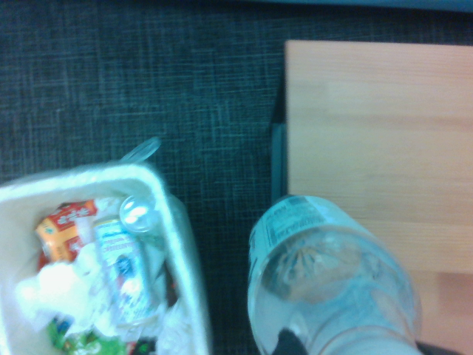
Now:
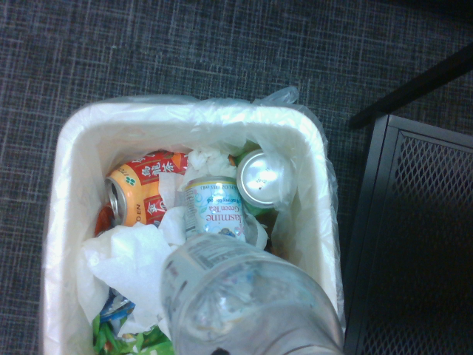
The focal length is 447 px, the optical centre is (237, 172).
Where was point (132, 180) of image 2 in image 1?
[50, 230]
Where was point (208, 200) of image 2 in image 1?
[103, 237]
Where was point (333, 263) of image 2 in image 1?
[184, 271]
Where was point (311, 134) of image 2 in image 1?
[150, 180]
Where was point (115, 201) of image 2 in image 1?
[44, 248]
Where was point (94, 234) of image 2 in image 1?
[31, 277]
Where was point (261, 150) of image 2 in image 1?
[134, 192]
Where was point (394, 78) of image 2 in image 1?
hidden
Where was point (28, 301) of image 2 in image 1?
hidden
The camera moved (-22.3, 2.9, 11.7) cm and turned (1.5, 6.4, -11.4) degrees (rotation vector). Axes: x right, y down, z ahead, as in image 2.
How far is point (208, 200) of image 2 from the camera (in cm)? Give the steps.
In image 1: (103, 237)
Lens distortion: small
With the camera's turn undone = (103, 237) rotated by (-1.5, -6.4, 11.4) degrees = (34, 218)
Shift in x = 34 - 208 = -174 px
Pixels from centre = 34 - 237 = -203 px
Depth = (focal length * move right - pixels from centre * move ahead) / shift = (447 * (-22.3) - (-203) * 11.7) / (-174) = (-9968.1 - (-2375.1)) / (-174) = -7593 / (-174) = 43.6 cm
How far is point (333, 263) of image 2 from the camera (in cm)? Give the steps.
In image 1: (184, 271)
Lens distortion: small
With the camera's turn undone = (184, 271) rotated by (-1.5, -6.4, 11.4) degrees = (112, 268)
Shift in x = 112 - 333 = -221 px
Pixels from centre = 112 - 237 = -125 px
Depth = (focal length * move right - pixels from centre * move ahead) / shift = (447 * (-22.3) - (-125) * 11.7) / (-221) = (-9968.1 - (-1462.5)) / (-221) = -8505.6 / (-221) = 38.5 cm
